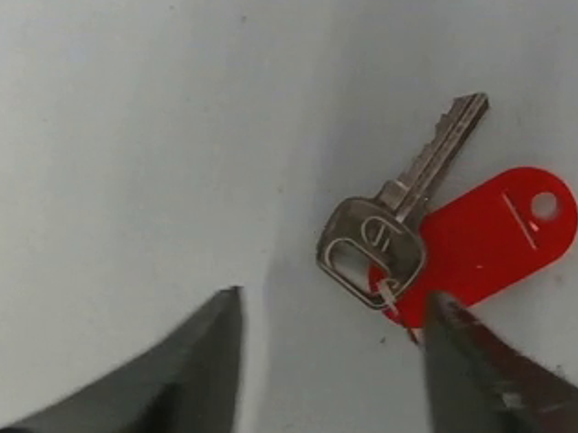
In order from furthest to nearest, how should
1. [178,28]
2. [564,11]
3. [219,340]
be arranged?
1. [178,28]
2. [564,11]
3. [219,340]

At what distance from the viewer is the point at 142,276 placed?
182mm

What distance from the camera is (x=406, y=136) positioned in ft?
0.528

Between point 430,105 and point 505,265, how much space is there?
0.128 feet

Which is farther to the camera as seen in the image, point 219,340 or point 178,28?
point 178,28

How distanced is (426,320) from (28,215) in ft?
0.352

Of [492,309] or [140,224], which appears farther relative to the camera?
[140,224]

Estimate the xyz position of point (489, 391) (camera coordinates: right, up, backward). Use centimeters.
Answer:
(2.6, -2.3, -9.1)

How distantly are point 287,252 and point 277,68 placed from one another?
0.141 feet

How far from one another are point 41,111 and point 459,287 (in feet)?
0.375

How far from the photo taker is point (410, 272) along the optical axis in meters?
0.159

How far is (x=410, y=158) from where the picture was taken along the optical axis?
161 mm

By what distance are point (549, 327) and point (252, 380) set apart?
0.071m

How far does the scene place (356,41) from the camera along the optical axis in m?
0.163

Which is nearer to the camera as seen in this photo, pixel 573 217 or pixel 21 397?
pixel 573 217

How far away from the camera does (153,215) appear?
180 mm

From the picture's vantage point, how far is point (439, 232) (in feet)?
0.515

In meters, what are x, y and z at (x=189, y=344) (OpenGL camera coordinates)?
(-0.015, -0.020, -0.113)

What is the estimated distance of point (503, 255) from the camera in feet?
0.502

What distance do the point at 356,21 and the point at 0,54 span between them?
9.4 cm

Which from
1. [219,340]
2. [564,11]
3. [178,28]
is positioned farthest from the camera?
[178,28]

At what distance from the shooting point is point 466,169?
0.516 feet

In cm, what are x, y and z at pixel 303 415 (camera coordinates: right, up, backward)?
(0.4, -4.8, -17.1)
